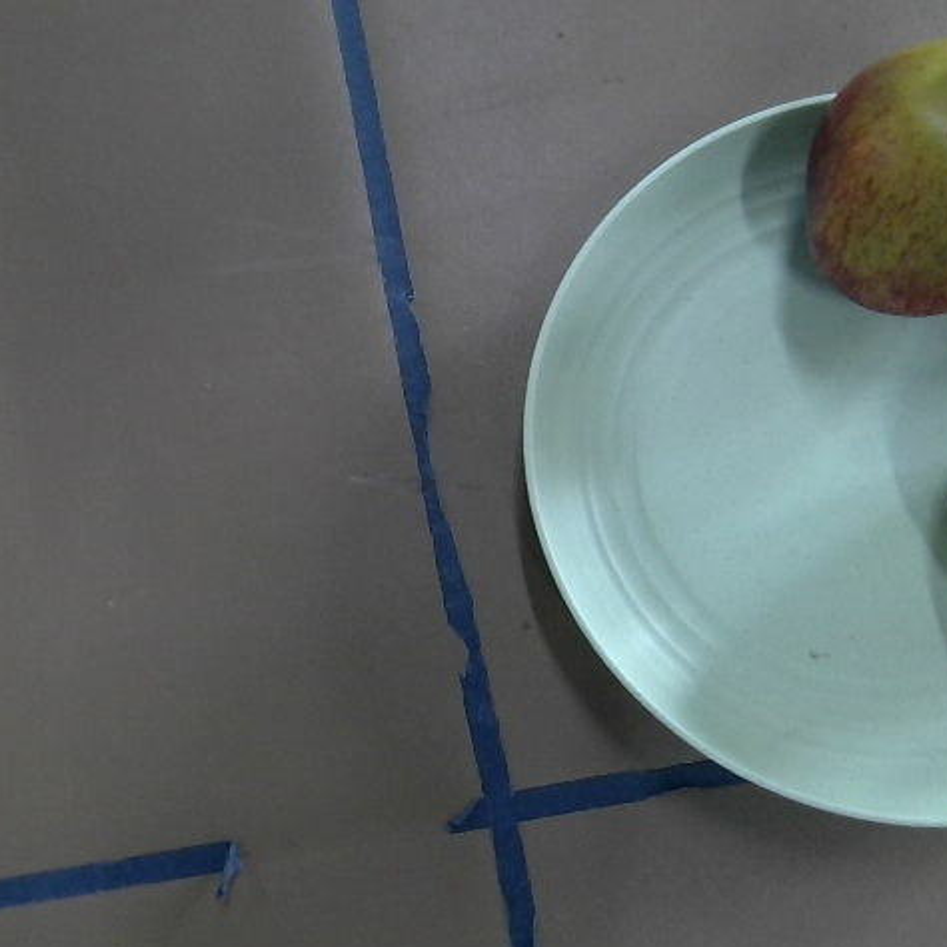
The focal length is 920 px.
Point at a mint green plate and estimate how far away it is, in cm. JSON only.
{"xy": [730, 500], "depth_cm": 30.4}
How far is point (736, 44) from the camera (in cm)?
33.4
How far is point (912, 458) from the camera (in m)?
0.301
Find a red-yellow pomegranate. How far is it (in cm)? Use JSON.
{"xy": [918, 190], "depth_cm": 25.1}
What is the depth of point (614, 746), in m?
0.306
